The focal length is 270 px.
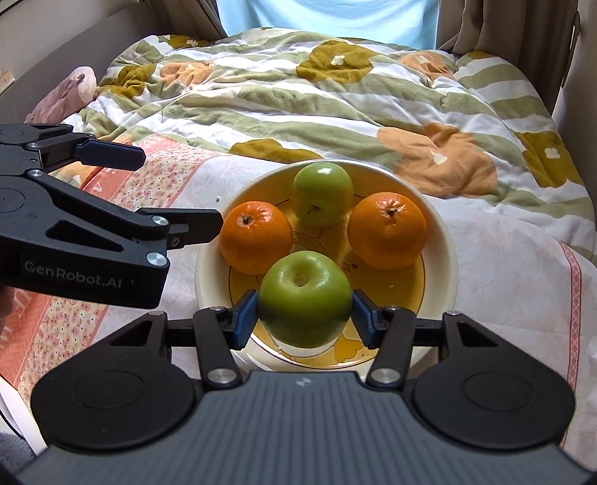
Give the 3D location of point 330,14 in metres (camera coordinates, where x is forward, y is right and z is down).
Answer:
(1.055, 0.140, -1.047)

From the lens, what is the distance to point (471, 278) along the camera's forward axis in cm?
20.9

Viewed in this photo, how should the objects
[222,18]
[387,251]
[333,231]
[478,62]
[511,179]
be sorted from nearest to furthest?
1. [387,251]
2. [333,231]
3. [511,179]
4. [478,62]
5. [222,18]

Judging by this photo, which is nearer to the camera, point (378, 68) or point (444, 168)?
point (444, 168)

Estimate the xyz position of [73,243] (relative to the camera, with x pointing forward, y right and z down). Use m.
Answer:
(0.062, -0.068, 0.004)

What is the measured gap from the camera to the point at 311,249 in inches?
9.28

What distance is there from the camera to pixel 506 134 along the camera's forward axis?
51.7 cm

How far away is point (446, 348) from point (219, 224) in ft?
0.388

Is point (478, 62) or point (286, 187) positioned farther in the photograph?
point (478, 62)

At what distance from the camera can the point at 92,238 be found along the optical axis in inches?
2.75

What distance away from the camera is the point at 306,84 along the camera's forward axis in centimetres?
73.4

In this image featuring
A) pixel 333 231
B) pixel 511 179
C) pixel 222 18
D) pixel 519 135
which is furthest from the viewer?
pixel 222 18

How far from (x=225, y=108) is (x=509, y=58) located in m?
1.069

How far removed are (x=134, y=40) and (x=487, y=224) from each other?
1.642 m

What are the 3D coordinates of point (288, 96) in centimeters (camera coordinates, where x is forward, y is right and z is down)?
(69.6, -3.6, -36.1)

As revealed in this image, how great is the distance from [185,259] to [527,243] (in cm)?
34.7

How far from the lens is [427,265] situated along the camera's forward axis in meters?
0.206

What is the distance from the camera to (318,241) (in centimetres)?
23.9

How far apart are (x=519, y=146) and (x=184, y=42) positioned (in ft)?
4.907

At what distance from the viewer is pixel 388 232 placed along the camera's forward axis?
0.605ft

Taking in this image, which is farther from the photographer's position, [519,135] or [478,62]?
[478,62]

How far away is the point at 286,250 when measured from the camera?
0.677 ft
